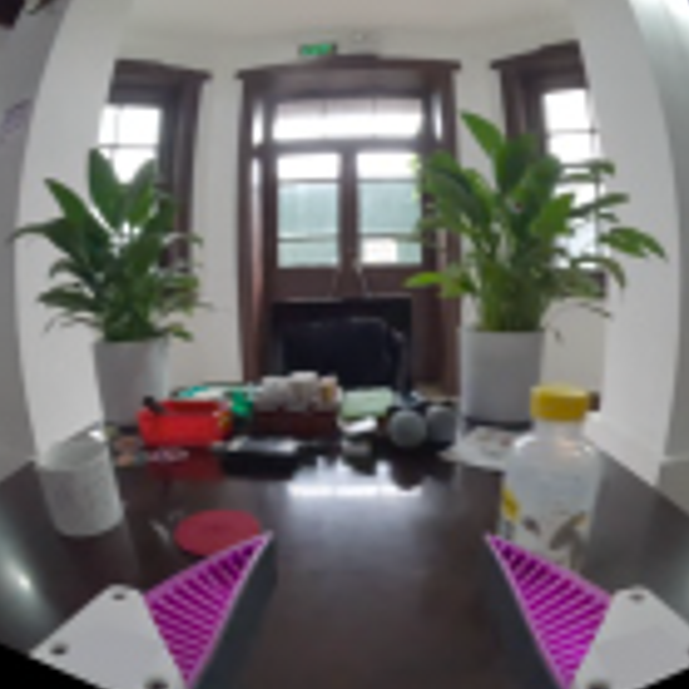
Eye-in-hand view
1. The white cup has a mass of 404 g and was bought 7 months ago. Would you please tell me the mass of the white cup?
404 g
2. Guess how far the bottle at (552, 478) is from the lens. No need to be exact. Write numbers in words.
Twenty-three centimetres
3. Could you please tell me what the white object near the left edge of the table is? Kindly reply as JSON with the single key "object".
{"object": "cup"}
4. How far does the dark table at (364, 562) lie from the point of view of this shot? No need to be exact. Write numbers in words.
Thirty-four centimetres
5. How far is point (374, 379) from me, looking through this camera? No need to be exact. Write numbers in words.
One hundred sixteen centimetres
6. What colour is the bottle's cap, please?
Yellow
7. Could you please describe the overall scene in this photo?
A dark, glossy table stands in a white-walled room, with a cup, a clear bottle and a cluster of assorted small items on it. Behind it are two leafy green plants in pale pots, on either side of a dark wooden-framed door with glass panes. Two magenta ribbed gripper fingers reach in from the bottom of the view.
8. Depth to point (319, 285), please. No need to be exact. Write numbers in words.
Three hundred ninety-three centimetres
